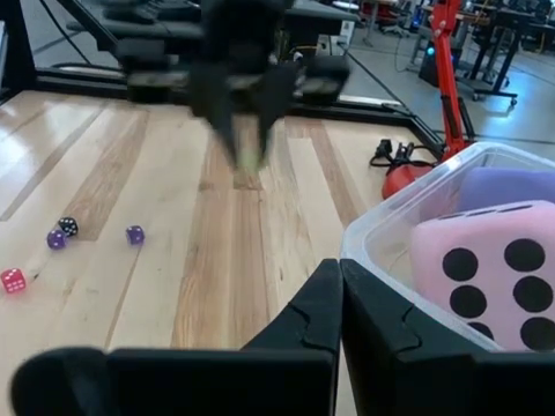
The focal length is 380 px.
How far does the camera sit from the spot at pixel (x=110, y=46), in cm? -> Along the camera's viewing axis, the spot at pixel (x=110, y=46) is 66.6cm out.
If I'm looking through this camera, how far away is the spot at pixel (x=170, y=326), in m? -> From where the picture was taken, the spot at pixel (x=170, y=326) is about 0.311m away.
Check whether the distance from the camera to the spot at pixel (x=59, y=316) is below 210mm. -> no
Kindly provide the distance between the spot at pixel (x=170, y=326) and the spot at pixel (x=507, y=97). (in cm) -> Measured in 3D, the distance from the spot at pixel (x=170, y=326) to the spot at pixel (x=507, y=97) is 508.9cm.
